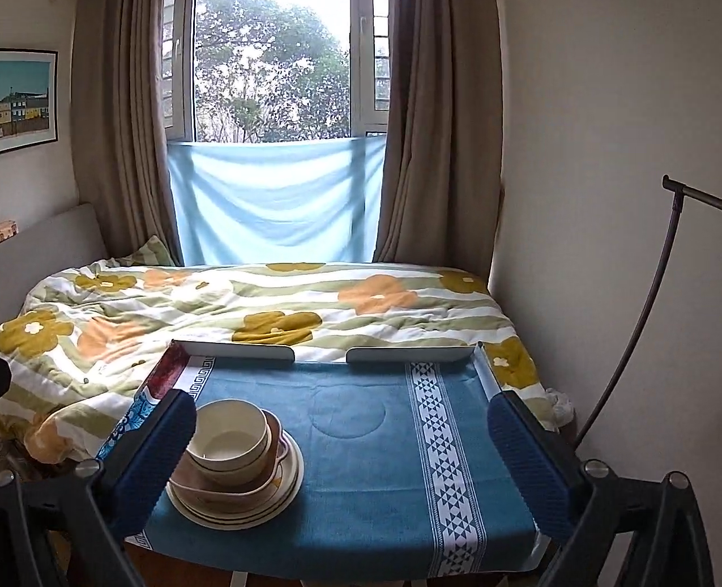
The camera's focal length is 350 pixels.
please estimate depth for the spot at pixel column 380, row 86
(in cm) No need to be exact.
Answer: About 153 centimetres
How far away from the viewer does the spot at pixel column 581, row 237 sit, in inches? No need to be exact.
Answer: About 35 inches
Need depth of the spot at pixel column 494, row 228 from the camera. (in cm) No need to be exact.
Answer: About 154 centimetres
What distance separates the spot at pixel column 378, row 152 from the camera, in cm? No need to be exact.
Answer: About 165 centimetres
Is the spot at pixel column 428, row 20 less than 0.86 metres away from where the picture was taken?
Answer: No
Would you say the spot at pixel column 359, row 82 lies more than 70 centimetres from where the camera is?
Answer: Yes
